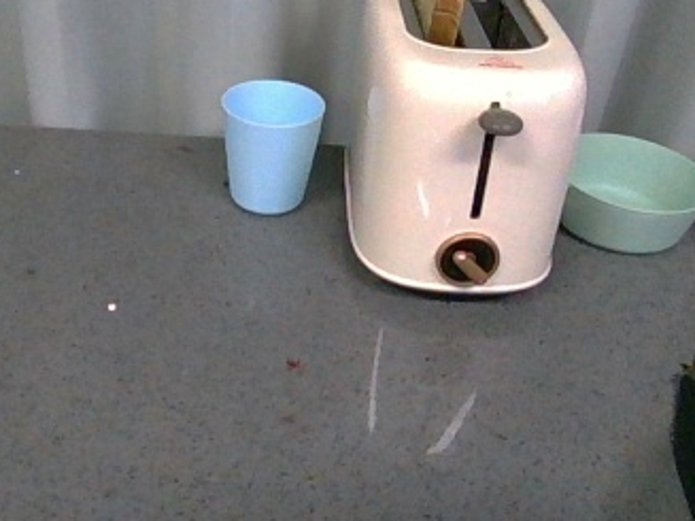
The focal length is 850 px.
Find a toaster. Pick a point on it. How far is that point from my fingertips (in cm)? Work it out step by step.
Where the fingertips would meet: at (318, 384), depth ≈ 10.2 cm
Toaster: at (460, 160), depth ≈ 51.0 cm
Ahead = object depth - fingertip depth = 51.0 - 10.2 = 40.8 cm
Right of the fingertips ≈ 12.1 cm
Down from the fingertips ≈ -4.9 cm
Straight-line distance = √(ahead² + right² + down²) = √(40.8² + 12.1² + (-4.9)²) = 42.8 cm
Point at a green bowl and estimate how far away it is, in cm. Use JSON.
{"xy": [649, 220], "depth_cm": 61.0}
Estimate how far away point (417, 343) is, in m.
0.537
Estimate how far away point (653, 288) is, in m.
0.596
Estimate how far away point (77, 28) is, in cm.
71.8
